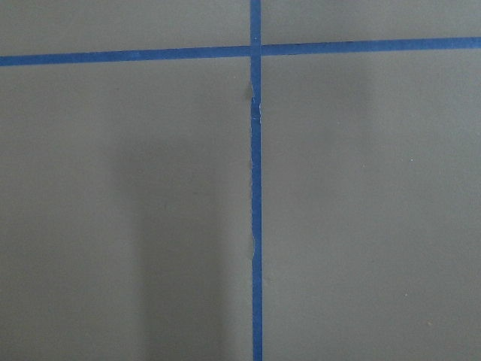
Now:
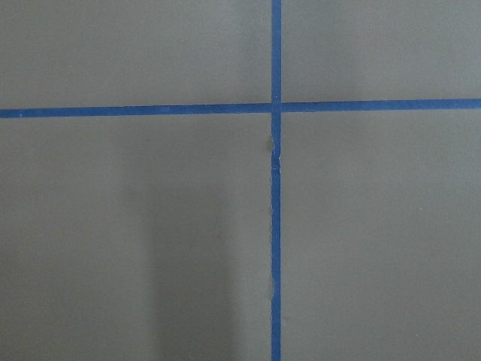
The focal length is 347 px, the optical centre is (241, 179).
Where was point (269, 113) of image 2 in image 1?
[248, 57]
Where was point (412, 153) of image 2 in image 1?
[404, 98]
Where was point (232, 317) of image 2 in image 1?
[211, 278]
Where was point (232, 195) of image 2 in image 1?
[209, 148]
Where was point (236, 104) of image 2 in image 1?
[212, 47]
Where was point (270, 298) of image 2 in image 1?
[251, 258]
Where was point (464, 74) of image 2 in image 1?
[462, 10]
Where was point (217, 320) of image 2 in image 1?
[195, 281]
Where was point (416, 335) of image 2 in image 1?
[406, 294]
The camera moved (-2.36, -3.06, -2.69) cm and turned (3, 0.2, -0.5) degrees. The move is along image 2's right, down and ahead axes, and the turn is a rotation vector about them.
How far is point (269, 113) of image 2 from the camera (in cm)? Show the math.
In image 1: (248, 57)
Lens distortion: small
With the camera's turn undone = (248, 57) rotated by (-3, -0.2, 0.5) degrees = (248, 77)
Disparity in y = 77 - 113 = -36 px
Pixels from centre = 77 - 179 = -102 px
Depth = (focal length * move down - pixels from centre * move ahead) / disparity = (347 * (-3.06) - (-102) * (-2.69)) / (-36) = (-1061.82 - 274.38) / (-36) = -1336.2 / (-36) = 37.1 cm
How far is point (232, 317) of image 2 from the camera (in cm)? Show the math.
In image 1: (211, 278)
Lens distortion: small
With the camera's turn undone = (211, 278) rotated by (-3, -0.2, 0.5) degrees = (208, 298)
Disparity in x = 208 - 232 = -24 px
Pixels from centre = 208 - 241 = -33 px
Depth = (focal length * move right - pixels from centre * move ahead) / disparity = (347 * (-2.36) - (-33) * (-2.69)) / (-24) = (-818.92 - 88.77) / (-24) = -907.69 / (-24) = 37.8 cm
